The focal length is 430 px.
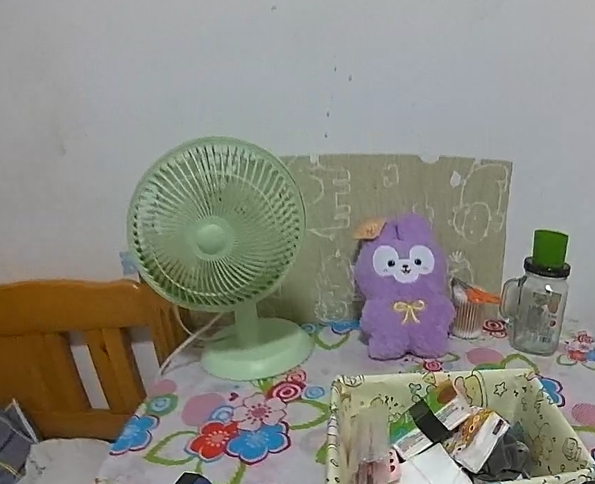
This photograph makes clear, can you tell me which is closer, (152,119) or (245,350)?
(245,350)

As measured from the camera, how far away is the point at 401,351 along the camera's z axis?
1.890ft

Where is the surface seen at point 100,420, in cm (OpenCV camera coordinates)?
(-45.0, 35.0, 81.1)

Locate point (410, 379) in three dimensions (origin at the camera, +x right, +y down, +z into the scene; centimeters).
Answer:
(10.1, 12.3, 36.1)

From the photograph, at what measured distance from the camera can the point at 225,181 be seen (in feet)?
1.563

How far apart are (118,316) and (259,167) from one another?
17.39 inches

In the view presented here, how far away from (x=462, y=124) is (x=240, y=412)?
0.537 metres

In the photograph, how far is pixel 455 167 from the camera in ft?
2.137

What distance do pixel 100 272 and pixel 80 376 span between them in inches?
9.82

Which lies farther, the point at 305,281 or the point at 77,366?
the point at 77,366

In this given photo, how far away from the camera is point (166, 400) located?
53.4cm

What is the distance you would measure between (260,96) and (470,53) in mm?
334

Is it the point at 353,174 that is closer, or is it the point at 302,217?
the point at 302,217

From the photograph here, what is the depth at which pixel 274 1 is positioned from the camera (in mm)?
622

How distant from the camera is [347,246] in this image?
2.307ft

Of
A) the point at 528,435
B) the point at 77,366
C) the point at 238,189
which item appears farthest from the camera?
the point at 77,366

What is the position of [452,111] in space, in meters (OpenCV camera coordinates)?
(0.231, -0.219, 0.632)

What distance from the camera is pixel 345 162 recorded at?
675 mm

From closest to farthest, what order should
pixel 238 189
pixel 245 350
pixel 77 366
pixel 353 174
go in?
pixel 238 189
pixel 245 350
pixel 353 174
pixel 77 366

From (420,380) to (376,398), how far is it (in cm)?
4.5

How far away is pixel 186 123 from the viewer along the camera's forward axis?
685 mm

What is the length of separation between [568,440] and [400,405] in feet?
0.523

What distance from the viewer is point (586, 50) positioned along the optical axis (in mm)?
565
